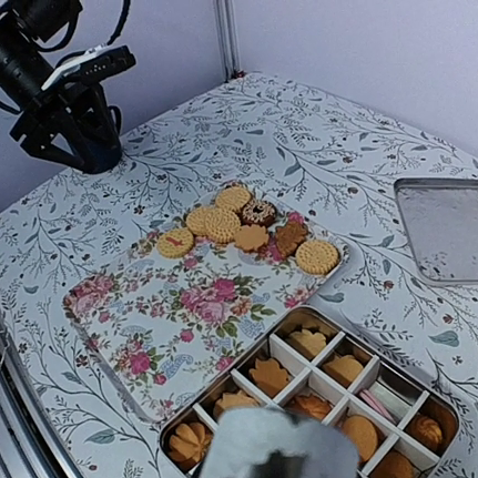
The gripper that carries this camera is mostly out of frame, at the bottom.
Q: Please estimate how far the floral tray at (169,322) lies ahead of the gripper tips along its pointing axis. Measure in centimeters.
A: 26.8 centimeters
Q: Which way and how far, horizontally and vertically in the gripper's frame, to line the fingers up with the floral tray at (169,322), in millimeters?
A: left 108 millimeters, down 137 millimeters
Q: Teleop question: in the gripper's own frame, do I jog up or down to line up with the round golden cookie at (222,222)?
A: down
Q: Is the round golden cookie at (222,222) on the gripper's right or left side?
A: left
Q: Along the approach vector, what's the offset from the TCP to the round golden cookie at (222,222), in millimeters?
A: 376 millimeters
